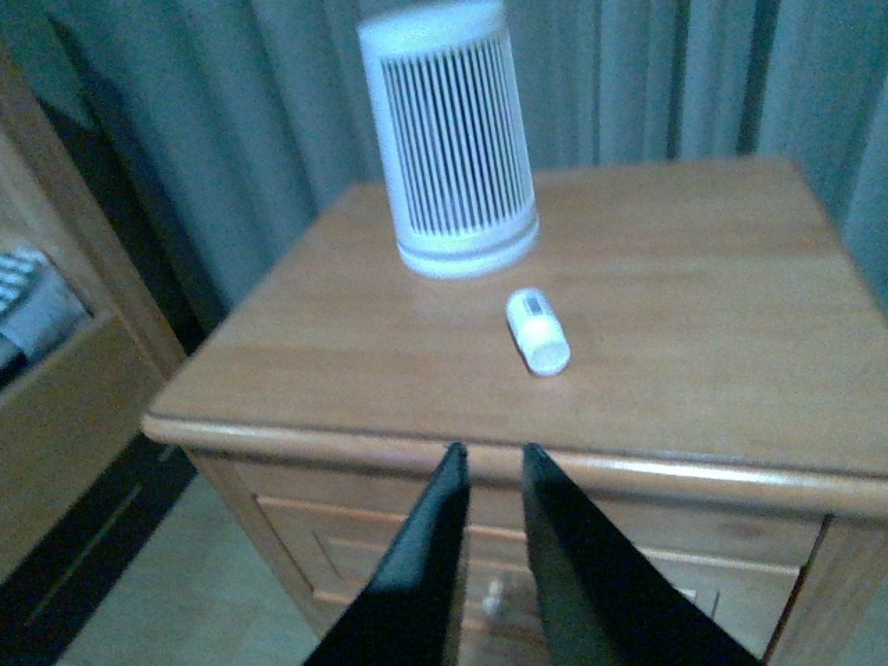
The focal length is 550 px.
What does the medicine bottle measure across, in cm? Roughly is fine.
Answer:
3 cm
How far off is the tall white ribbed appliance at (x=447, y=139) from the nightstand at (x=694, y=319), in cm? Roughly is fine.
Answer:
23 cm
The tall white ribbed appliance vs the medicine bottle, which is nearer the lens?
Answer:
The medicine bottle
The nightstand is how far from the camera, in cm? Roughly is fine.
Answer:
40 cm
